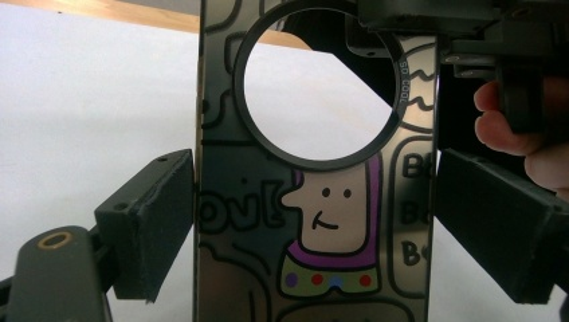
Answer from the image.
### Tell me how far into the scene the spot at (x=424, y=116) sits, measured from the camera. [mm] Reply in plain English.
It's about 97 millimeters away.

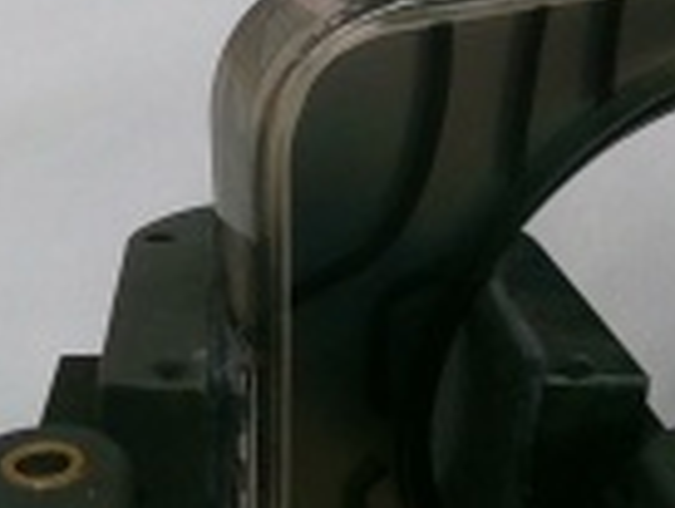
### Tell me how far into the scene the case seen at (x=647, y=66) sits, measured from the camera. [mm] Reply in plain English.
It's about 75 millimeters away.

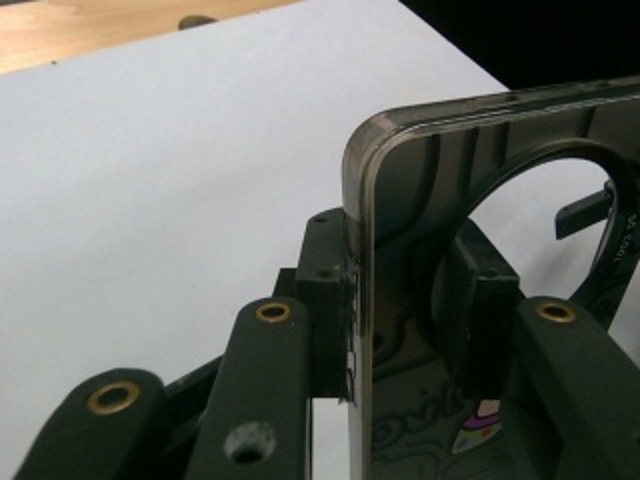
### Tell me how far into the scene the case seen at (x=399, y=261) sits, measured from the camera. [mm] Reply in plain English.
It's about 77 millimeters away.

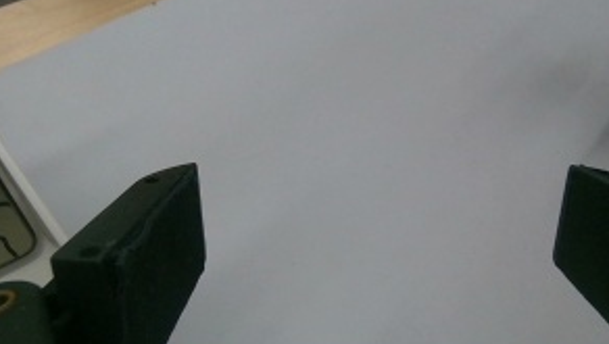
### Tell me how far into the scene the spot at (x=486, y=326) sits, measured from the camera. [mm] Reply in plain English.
It's about 241 millimeters away.

